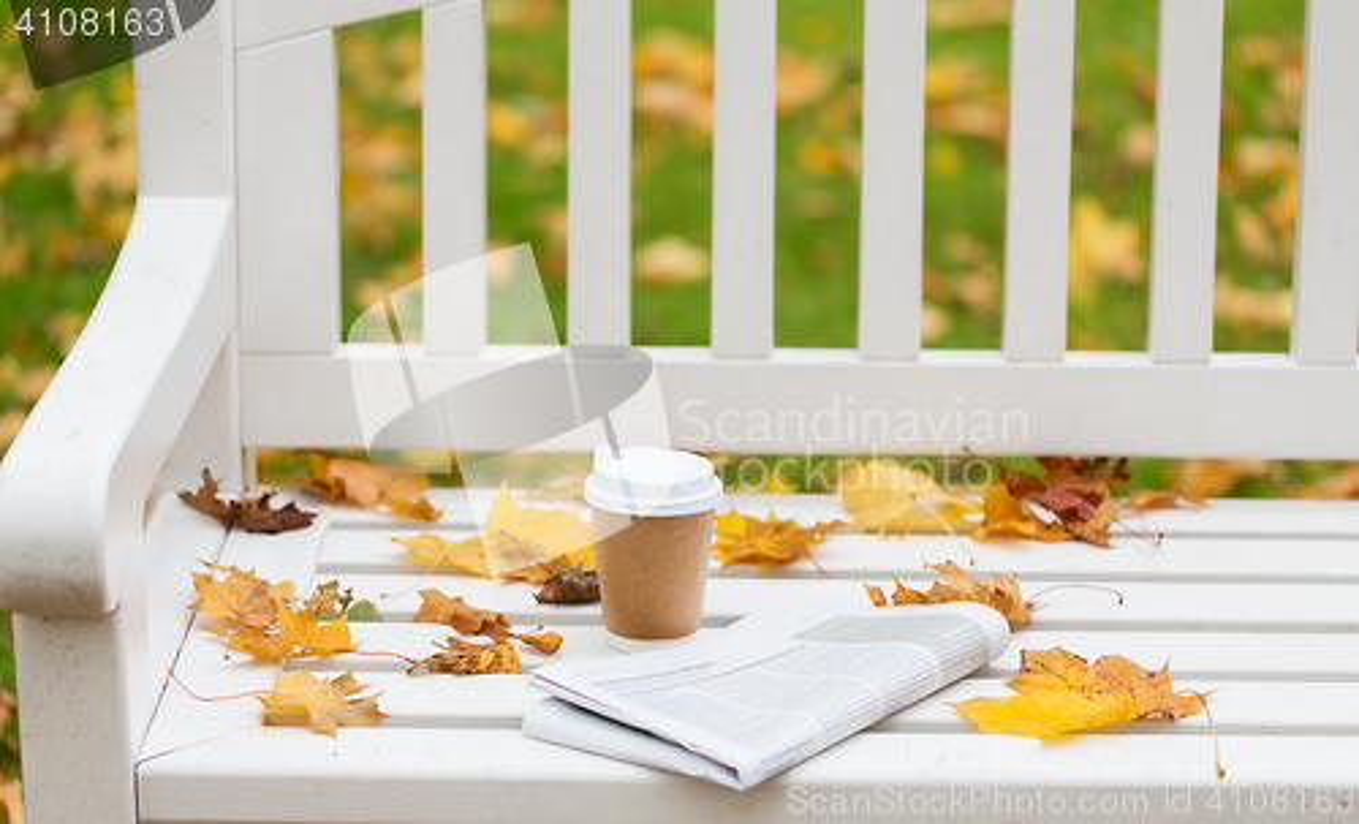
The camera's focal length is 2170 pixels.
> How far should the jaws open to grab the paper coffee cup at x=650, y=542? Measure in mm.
Roughly 67 mm
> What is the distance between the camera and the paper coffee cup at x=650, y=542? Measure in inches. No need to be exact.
Roughly 50 in
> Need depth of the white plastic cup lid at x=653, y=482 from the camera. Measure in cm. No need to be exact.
Roughly 125 cm
